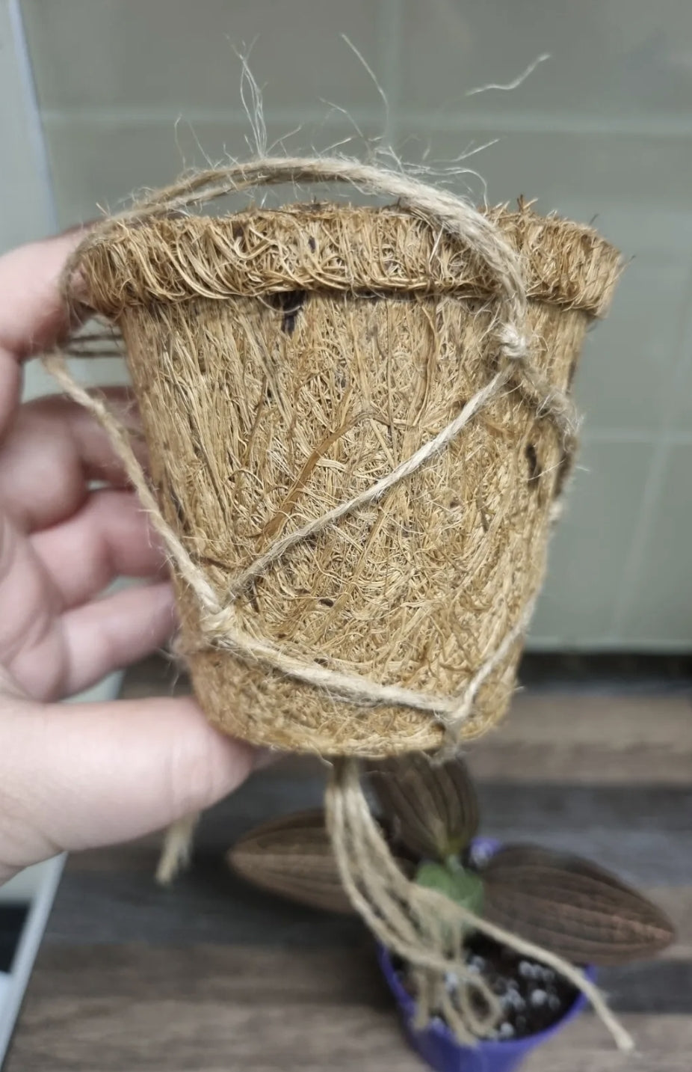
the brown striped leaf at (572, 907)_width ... 0.03 m
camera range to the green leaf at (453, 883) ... 0.27 m
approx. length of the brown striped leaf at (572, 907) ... 0.06 m
